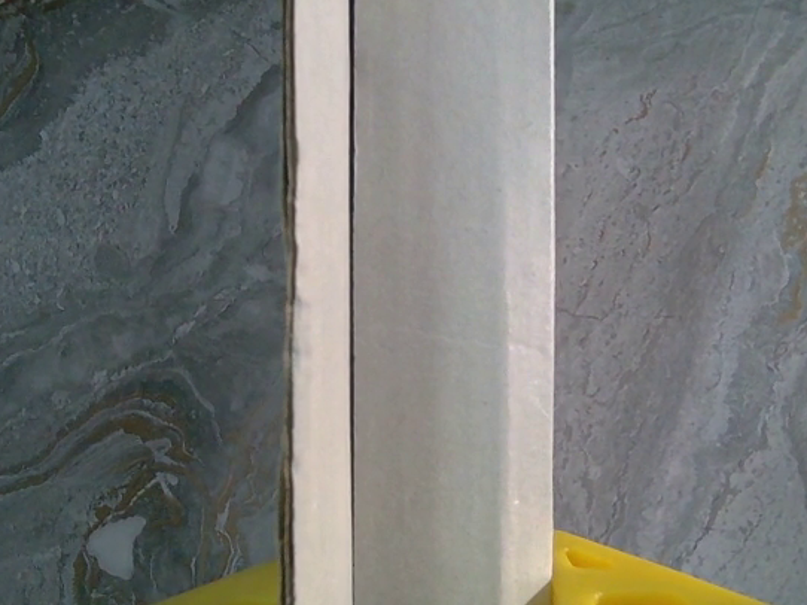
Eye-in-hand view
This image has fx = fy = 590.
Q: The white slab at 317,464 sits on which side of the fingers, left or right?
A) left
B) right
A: A
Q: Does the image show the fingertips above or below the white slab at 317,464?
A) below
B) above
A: A
